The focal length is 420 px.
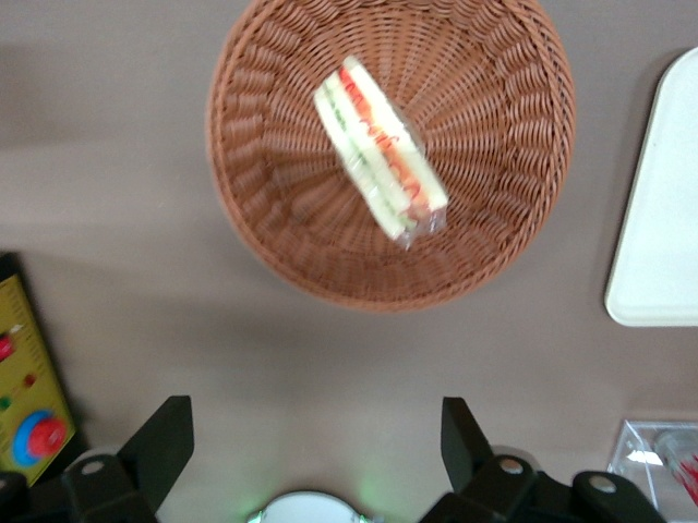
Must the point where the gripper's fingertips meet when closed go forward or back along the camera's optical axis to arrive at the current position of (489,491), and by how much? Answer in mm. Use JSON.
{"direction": "back", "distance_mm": 70}

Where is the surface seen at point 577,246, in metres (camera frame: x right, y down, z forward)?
(0.226, -0.021, 0.422)

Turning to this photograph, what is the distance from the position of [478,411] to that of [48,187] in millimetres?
536

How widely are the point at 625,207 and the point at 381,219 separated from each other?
26.8 cm

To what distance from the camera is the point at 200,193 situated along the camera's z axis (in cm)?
41.8

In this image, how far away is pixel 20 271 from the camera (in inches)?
18.26

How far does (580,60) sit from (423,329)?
29.4cm

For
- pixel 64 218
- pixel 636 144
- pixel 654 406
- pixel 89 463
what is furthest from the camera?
pixel 654 406

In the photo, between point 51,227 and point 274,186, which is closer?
point 274,186

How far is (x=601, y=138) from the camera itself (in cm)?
37.9

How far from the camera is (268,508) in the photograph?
586mm

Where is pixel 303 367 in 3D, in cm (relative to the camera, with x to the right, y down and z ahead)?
(-5.7, 12.0, 50.3)

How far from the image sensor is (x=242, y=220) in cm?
37.1

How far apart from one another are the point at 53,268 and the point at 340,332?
324 mm

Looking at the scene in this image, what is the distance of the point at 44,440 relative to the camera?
472 millimetres

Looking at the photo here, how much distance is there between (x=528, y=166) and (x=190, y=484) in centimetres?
60.1

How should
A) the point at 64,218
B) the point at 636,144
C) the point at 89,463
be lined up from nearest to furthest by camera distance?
the point at 89,463 < the point at 636,144 < the point at 64,218

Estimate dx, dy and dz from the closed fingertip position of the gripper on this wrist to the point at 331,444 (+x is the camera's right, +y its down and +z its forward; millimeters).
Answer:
(-15, 180, 390)

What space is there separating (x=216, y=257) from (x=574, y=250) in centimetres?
36.8

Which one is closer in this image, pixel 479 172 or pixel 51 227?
pixel 479 172

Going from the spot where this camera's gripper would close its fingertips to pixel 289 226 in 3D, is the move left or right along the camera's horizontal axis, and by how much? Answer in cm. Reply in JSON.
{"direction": "left", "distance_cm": 4.8}

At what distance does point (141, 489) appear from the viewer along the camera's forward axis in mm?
112

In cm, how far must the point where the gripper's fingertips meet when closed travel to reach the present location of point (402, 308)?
24.7

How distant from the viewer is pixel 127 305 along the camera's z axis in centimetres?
47.8

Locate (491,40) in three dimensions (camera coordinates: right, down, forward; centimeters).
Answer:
(10.9, -17.7, 32.9)

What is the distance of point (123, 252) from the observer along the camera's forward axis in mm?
450

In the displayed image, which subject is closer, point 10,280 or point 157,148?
point 157,148
